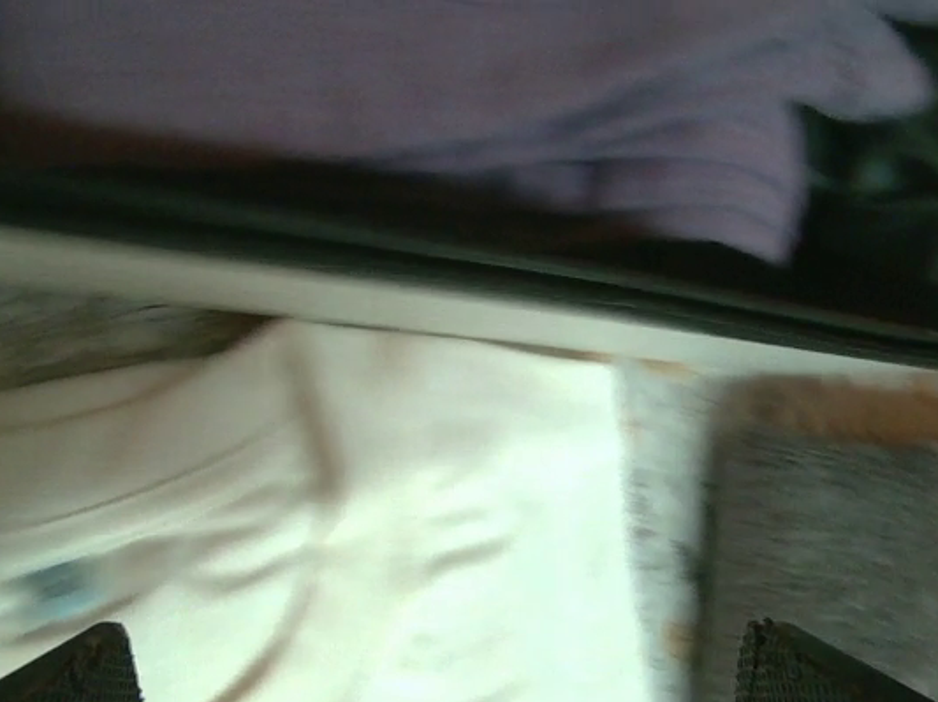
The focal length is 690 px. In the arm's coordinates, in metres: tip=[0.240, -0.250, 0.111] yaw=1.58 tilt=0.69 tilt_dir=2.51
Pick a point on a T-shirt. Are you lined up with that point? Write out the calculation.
T-shirt: pixel (393, 616)
Where the gripper would land if it went straight down: (271, 564)
Gap right in the picture: about 0.036 m
Gap up in the picture: about -0.018 m
Picture right, in the arm's axes = (cos(yaw), sin(yaw)) = (cos(1.58), sin(1.58)) = (-0.009, 1.000)
Picture up, in the arm's axes = (-sin(yaw), cos(yaw)) = (-1.000, -0.009)
Move = gap right * picture right + gap up * picture up = 0.036 * (-0.009, 1.000) + (-0.018) * (-1.000, -0.009) = (0.018, 0.036) m
Goal = tip + move = (0.240, -0.250) + (0.018, 0.036) = (0.258, -0.214) m
Distance to move = sqrt(0.018^2 + 0.036^2) = 0.040 m
Lined up (within 0.02 m)? 0.040 >= 0.02, so no
